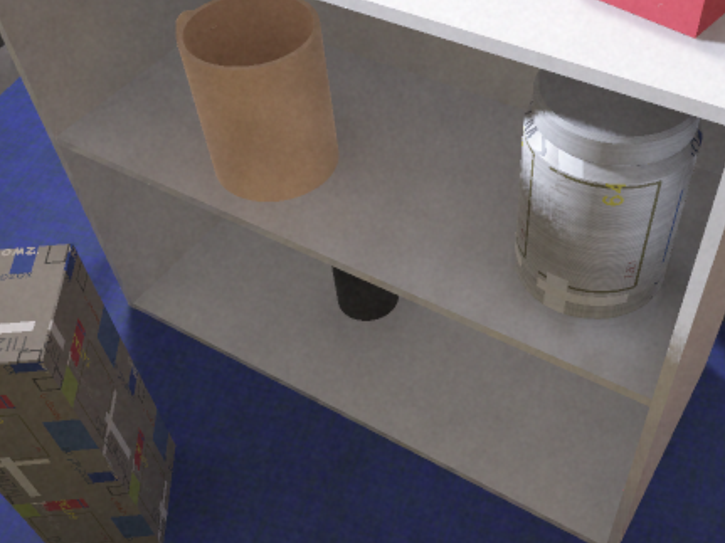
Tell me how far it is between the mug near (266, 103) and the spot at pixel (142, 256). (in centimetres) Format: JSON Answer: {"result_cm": 25.2}
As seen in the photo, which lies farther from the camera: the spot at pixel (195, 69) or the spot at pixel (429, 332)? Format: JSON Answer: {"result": "spot at pixel (429, 332)"}
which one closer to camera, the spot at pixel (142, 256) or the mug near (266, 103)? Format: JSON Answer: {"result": "mug near (266, 103)"}
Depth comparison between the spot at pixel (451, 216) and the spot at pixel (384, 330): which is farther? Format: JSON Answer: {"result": "spot at pixel (384, 330)"}
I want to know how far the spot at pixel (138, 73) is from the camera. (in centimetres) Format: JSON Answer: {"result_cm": 57.4}
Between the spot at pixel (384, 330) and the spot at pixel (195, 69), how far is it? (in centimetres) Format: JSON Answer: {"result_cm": 25.4}
